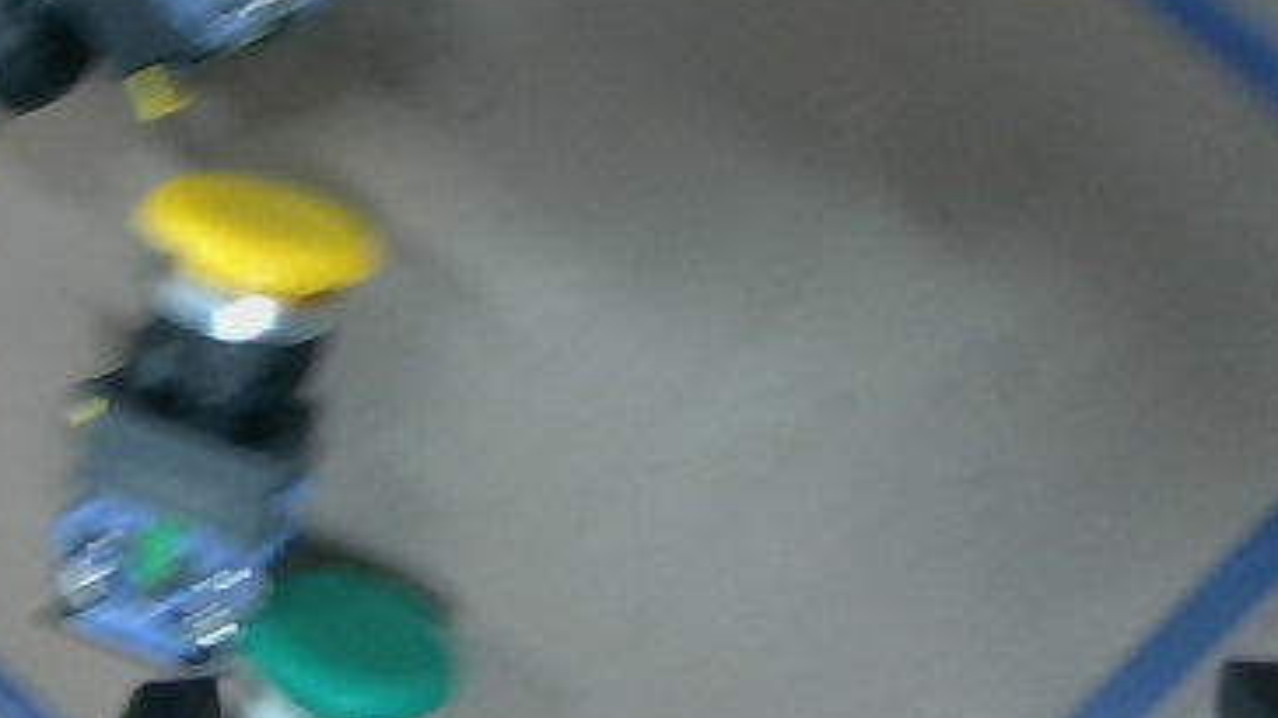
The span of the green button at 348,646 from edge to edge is 3.5 centimetres.
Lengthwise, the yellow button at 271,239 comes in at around 4.4 centimetres.
